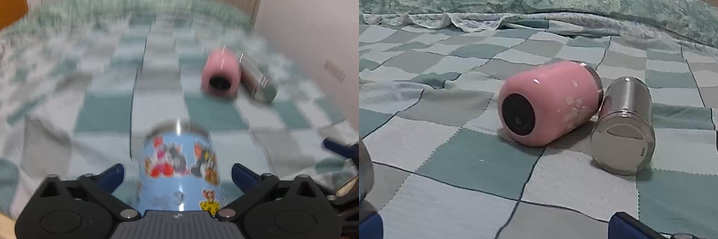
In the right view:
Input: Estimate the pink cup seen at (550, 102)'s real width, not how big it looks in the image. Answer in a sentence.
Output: My estimate is 0.081 metres.
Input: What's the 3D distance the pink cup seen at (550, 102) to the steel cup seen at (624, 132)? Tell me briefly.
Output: 0.081 metres
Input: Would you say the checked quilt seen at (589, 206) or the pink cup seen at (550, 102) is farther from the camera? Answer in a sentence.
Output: I think the pink cup.
